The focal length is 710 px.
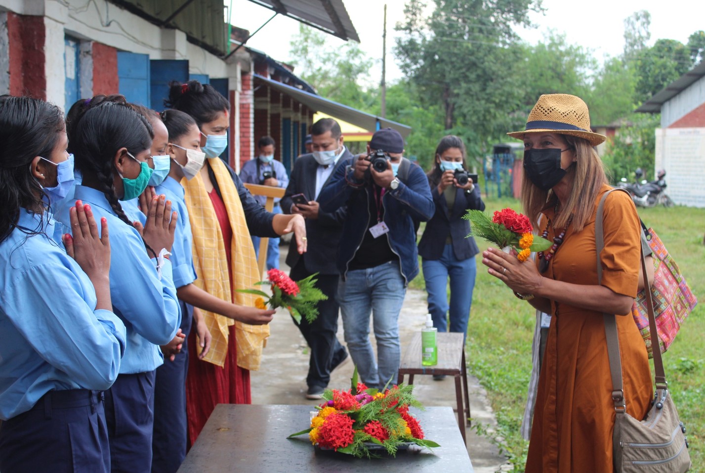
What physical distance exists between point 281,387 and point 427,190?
2.12 m

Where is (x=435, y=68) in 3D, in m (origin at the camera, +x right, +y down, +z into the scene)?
(3.75, -7.51, 32.00)

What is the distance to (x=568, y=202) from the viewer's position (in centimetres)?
282

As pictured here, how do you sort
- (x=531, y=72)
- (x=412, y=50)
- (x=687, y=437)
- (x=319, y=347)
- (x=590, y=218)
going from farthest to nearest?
(x=531, y=72) > (x=412, y=50) > (x=319, y=347) > (x=687, y=437) > (x=590, y=218)

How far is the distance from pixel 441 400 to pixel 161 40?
14.9ft

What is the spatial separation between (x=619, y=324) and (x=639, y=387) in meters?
0.24

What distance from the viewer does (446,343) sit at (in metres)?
4.82

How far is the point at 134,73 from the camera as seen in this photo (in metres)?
6.01

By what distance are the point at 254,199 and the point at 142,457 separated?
78.5 inches

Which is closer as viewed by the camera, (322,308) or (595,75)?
(322,308)

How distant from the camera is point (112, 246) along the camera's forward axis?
7.54ft

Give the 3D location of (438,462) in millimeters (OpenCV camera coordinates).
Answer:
(289, 759, 2398)

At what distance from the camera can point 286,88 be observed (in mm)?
13273

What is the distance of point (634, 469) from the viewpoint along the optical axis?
2570 millimetres

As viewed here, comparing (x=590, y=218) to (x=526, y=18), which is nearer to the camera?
(x=590, y=218)

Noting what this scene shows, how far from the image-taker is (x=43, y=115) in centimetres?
206

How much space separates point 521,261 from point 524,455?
6.82 ft

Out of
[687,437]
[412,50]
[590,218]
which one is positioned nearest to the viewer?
[590,218]

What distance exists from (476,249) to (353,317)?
60.4 inches

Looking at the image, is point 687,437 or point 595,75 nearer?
point 687,437

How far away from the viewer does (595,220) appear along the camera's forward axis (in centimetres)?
271

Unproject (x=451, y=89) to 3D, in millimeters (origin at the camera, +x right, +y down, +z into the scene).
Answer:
(4374, -6495, 31578)

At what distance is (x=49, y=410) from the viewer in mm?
2035
